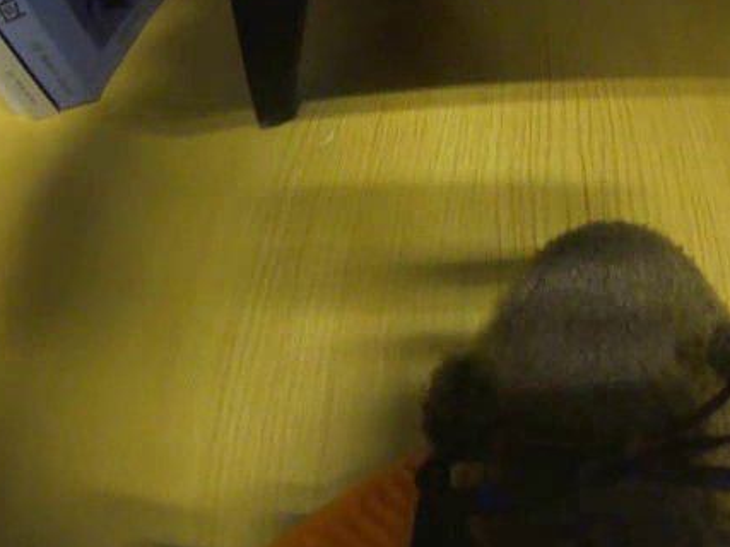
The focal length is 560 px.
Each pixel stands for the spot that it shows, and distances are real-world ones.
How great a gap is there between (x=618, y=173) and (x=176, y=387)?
0.635ft

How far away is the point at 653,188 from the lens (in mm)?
190

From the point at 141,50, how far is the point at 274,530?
1.183 ft

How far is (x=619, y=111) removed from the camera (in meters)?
0.21

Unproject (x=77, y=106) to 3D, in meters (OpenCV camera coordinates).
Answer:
(-0.203, -0.122, 0.333)

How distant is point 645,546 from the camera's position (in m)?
0.08

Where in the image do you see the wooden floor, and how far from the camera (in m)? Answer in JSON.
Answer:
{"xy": [60, 330], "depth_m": 0.232}

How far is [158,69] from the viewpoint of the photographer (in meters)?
0.33

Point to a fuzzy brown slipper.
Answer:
(611, 399)

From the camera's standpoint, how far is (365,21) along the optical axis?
299 mm

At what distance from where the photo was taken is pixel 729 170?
18.5 centimetres

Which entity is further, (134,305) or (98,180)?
(98,180)

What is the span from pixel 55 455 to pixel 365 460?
0.451ft

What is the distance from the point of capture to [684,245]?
0.572 feet

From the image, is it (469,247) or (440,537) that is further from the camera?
(469,247)

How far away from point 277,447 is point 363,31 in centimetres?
25.2

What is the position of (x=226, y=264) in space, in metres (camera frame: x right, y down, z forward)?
(-0.057, -0.004, 0.225)

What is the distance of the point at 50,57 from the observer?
29.1 cm
